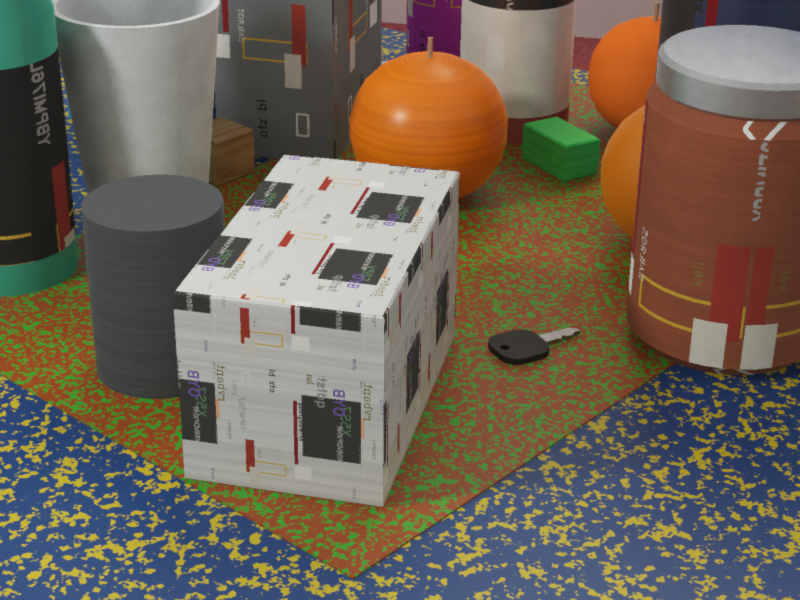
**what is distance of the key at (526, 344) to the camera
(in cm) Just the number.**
63.1

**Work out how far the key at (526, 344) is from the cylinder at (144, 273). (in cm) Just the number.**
16.2

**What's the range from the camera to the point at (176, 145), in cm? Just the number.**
68.8

